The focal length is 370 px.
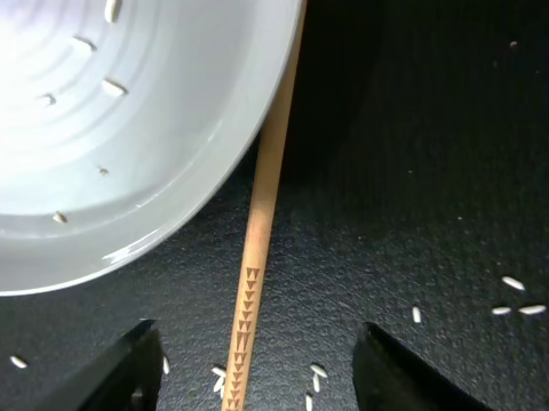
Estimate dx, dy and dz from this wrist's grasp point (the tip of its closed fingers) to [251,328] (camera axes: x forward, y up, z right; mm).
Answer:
(31, -7, -3)

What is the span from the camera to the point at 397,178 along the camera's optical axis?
0.117 metres

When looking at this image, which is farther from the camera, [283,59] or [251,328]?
[251,328]

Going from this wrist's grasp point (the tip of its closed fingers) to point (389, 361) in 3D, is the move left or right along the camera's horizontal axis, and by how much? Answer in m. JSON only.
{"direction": "right", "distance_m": 0.027}

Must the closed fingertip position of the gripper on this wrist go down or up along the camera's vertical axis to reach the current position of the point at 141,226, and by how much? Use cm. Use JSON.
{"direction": "up", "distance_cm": 2.8}

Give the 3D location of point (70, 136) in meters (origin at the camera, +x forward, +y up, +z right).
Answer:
(0.116, 0.022, -0.066)

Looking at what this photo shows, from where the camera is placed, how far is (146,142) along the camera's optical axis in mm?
113

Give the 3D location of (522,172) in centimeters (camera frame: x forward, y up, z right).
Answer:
(11.5, 1.0, 7.5)

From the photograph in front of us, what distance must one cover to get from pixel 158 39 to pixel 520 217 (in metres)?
0.124

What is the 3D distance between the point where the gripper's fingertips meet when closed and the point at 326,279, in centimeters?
3.7

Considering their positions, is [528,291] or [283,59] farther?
[528,291]

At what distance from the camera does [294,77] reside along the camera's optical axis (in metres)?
0.111

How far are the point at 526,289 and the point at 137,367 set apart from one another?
118mm

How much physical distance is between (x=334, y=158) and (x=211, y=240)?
0.047m

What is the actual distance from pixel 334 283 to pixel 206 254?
1.70 inches

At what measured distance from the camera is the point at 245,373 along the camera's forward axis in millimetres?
128

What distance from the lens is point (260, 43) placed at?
0.099 metres

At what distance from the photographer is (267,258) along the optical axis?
0.399ft

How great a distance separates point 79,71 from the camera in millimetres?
113

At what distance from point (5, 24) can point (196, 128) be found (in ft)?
0.229

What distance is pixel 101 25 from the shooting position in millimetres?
110

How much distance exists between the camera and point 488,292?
0.122m

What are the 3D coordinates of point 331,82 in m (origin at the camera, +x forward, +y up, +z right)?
(0.112, 0.037, 0.017)

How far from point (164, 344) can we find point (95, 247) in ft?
0.136
